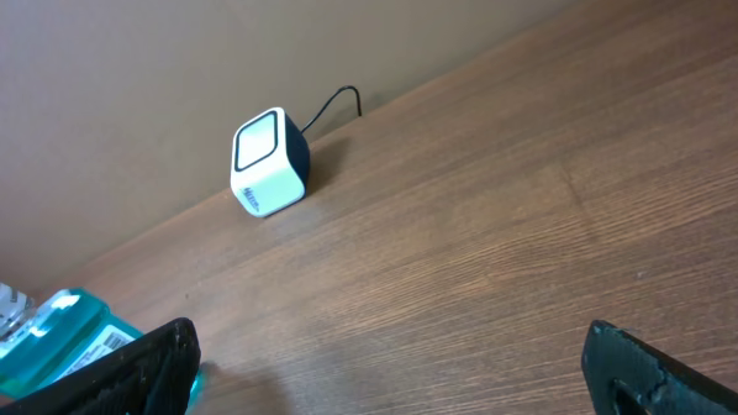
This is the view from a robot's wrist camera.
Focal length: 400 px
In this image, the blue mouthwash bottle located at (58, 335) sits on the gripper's left.
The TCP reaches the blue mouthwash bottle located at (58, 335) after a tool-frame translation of 0.238 m left, 0.139 m down and 0.141 m forward.
